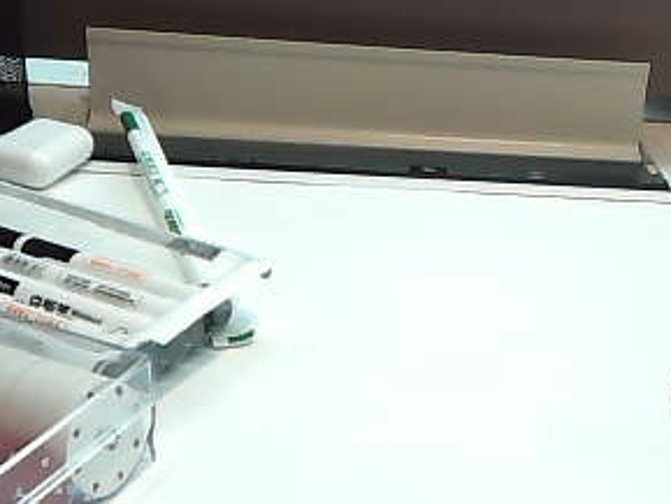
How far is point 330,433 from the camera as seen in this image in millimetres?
396

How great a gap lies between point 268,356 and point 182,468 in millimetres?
81

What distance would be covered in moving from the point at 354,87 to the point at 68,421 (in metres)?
0.415

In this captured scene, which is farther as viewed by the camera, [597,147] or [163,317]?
[597,147]

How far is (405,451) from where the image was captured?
1.271 ft

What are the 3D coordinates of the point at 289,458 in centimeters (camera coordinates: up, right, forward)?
(-7.5, -1.7, 38.2)

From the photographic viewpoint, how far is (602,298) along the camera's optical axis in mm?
501

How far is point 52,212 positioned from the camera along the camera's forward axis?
0.535 m

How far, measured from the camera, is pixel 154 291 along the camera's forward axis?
0.453 metres

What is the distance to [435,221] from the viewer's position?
58.2 cm

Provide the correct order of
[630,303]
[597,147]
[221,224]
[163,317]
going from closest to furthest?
[163,317] → [630,303] → [221,224] → [597,147]

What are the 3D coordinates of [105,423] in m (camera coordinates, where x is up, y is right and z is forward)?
(-0.056, -0.074, 0.348)

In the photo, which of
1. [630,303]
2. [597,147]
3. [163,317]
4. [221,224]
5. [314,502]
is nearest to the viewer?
[314,502]

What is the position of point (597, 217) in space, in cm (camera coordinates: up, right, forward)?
(2.0, 15.0, 59.1)

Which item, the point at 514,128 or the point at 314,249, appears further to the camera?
the point at 514,128

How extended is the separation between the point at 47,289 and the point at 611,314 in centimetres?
25.2

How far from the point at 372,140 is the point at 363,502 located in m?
0.373

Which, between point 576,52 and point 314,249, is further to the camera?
point 576,52

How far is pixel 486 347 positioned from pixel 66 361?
0.177m

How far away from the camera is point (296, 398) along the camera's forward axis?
41.8cm

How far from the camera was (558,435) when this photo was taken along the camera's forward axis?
398 millimetres

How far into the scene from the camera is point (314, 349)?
1.482ft

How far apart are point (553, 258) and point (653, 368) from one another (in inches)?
4.33
